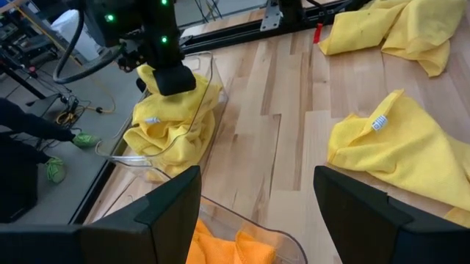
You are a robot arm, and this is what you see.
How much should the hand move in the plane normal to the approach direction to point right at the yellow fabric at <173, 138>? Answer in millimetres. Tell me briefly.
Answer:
The gripper should go 118 mm left and 88 mm down.
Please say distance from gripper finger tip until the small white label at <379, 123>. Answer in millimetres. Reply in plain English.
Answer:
Distance from the fingertips to the small white label at <379, 123>: 286 mm.
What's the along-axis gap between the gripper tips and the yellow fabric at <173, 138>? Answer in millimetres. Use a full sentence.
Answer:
Projected onto the approach axis, the distance from the fingertips to the yellow fabric at <173, 138> comes to 276 mm.
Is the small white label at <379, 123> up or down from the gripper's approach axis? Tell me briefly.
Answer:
It's down in the gripper's frame.
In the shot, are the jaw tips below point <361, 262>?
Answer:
No.
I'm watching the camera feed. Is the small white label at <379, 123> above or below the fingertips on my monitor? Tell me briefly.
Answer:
In the camera image, the small white label at <379, 123> is above the fingertips.
